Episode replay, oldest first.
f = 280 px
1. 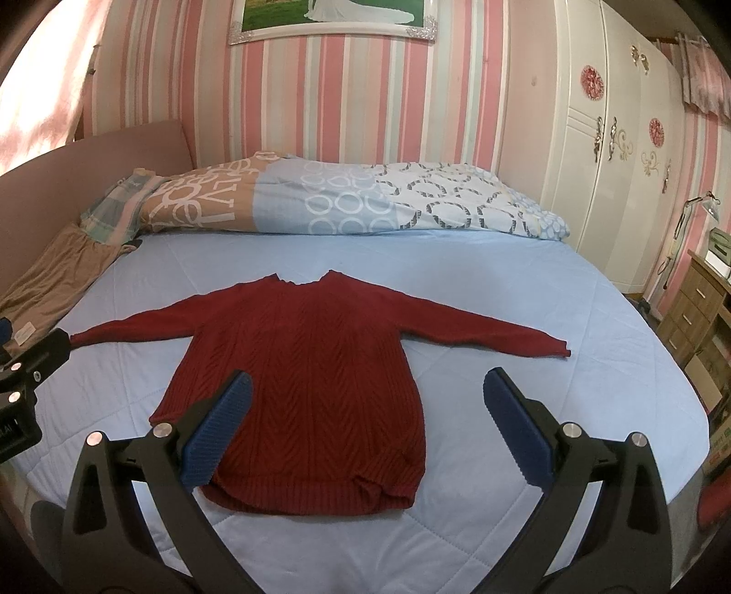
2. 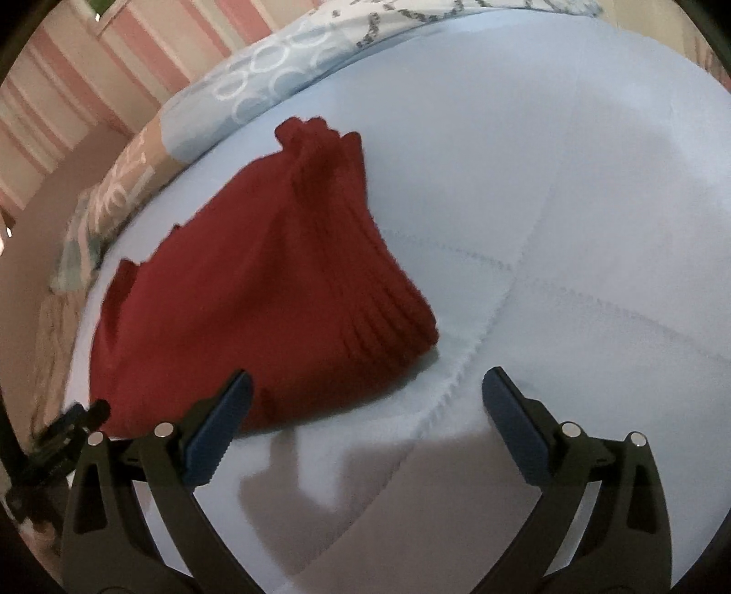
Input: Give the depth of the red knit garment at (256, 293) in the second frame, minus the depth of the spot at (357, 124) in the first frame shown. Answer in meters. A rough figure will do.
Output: -1.4m.
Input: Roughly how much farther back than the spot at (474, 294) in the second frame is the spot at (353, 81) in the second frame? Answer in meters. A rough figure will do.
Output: Roughly 0.2m.
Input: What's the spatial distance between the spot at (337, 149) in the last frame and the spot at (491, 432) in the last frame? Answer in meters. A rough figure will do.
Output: Roughly 0.2m.
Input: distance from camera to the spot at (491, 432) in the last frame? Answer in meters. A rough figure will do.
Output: Roughly 0.1m.
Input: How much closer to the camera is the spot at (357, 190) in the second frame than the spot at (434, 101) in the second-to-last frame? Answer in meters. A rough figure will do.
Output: 1.3m.
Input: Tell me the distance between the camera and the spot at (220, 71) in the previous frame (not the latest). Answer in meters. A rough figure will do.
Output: Roughly 1.3m.
